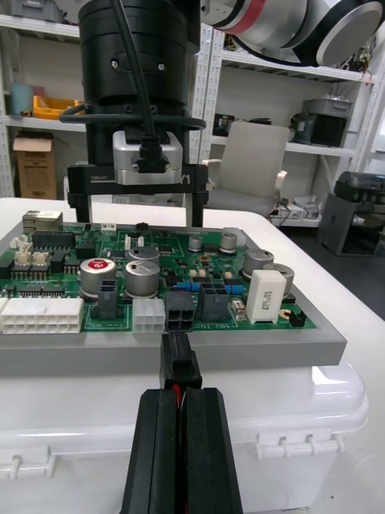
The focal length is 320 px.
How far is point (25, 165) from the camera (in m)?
2.394
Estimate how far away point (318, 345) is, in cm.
14.0
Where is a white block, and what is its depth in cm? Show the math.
Location: (265, 296)
Edge pixels: (260, 321), (271, 269)
Apparent size = √((271 − 260)² + (321 − 269)²) = 53 px
Actual size ≈ 2.5 cm
Depth = focal length × actual size ÷ apparent size = 320 × 2.5 ÷ 53 = 15.1 cm
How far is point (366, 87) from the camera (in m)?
2.721
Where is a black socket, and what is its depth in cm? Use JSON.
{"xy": [180, 309], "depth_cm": 13.3}
